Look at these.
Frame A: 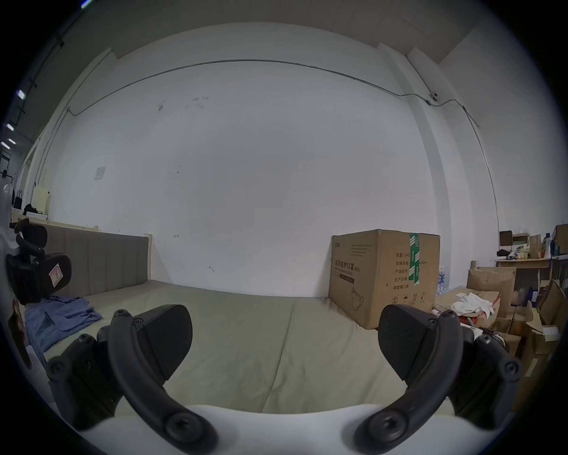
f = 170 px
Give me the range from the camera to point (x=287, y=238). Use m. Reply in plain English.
Point (x=287, y=238) is at a depth of 1.28 meters.
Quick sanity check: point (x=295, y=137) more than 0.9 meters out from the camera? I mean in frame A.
yes
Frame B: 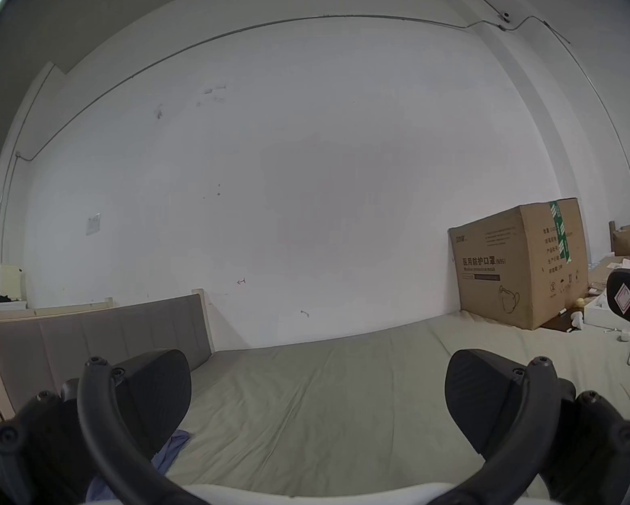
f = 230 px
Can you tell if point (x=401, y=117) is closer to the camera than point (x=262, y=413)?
no
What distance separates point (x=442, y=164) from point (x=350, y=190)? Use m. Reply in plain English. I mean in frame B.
The Euclidean distance from point (x=442, y=164) to point (x=350, y=190) measures 0.65 meters.
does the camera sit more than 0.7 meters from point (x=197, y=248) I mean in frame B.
yes
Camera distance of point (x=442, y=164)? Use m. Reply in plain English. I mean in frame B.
The z-distance from the camera to point (x=442, y=164) is 1.26 meters.
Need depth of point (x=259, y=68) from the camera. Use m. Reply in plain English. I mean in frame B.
Seen from the camera, point (x=259, y=68) lies at a depth of 1.38 meters.
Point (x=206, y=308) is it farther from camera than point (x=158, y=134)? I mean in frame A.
no
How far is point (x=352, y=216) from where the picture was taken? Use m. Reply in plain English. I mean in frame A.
Point (x=352, y=216) is at a depth of 1.34 meters.
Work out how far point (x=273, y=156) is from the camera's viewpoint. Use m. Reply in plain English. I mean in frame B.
In camera coordinates, point (x=273, y=156) has a depth of 1.31 meters.
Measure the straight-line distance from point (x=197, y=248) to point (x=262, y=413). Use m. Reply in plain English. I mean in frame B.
Point (x=197, y=248) and point (x=262, y=413) are 1.06 meters apart.
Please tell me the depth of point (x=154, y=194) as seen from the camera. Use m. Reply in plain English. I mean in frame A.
Seen from the camera, point (x=154, y=194) lies at a depth of 1.19 meters.
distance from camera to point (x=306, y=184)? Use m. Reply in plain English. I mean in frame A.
Point (x=306, y=184) sits 1.33 meters from the camera.
